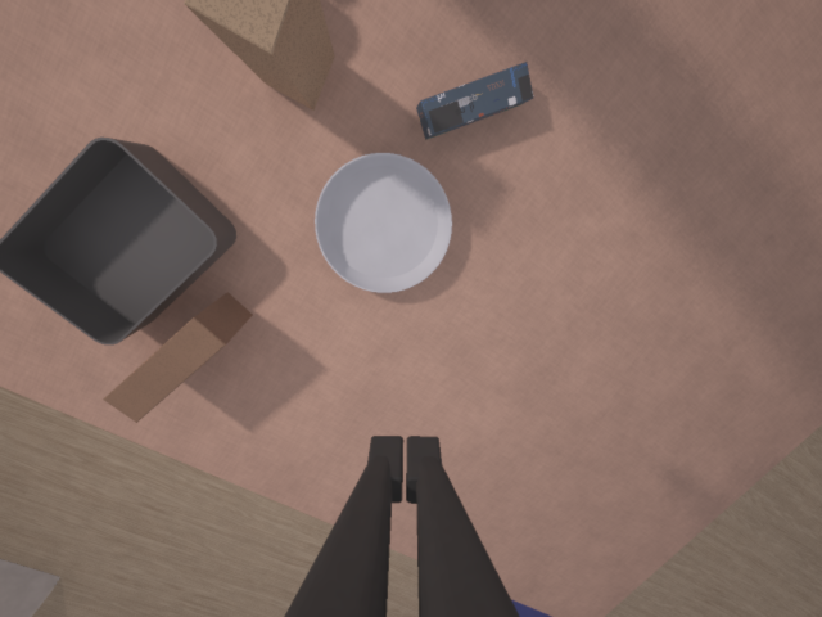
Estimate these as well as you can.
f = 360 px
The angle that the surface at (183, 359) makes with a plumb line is 90°.
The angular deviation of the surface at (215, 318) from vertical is 0°.
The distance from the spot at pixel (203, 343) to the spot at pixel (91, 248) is 0.149 meters.
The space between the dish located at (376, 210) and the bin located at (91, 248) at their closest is 0.075 meters.
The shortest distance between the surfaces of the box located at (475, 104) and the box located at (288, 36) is 0.077 meters.
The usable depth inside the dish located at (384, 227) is 0.021 meters.
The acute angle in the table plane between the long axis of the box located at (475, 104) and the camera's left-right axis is 19°.
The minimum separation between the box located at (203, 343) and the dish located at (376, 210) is 0.097 meters.
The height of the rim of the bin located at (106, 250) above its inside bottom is 0.044 meters.
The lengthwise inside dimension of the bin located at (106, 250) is 0.140 meters.
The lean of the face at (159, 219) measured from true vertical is 90°.
